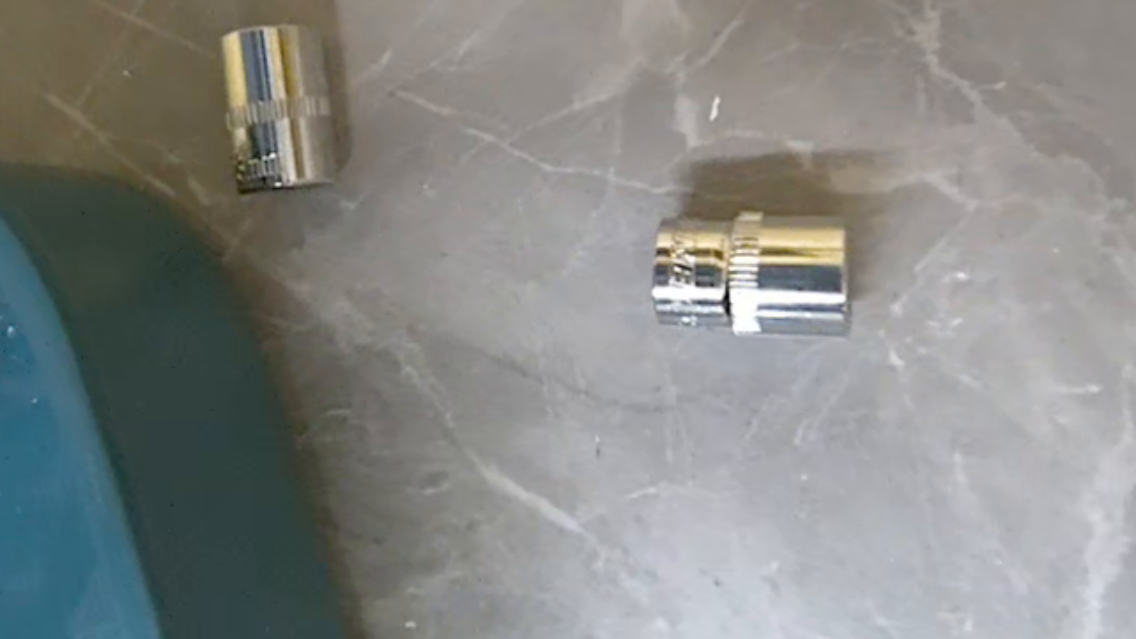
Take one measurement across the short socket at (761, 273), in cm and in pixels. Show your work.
Real span ≈ 2.8 cm
Endpoints: (653, 273), (844, 273)
Apparent span = 844 - 653 = 191 px
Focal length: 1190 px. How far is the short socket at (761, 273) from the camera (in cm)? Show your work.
Distance from the camera = focal length × real span / apparent span = 1190 × 2.8 / 191 = 17.4 cm
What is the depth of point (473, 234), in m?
0.207
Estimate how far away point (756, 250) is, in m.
0.178
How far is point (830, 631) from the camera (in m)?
0.191
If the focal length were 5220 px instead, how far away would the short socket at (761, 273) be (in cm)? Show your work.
Distance from the camera = focal length × real span / apparent span = 5220 × 2.8 / 191 = 76.5 cm
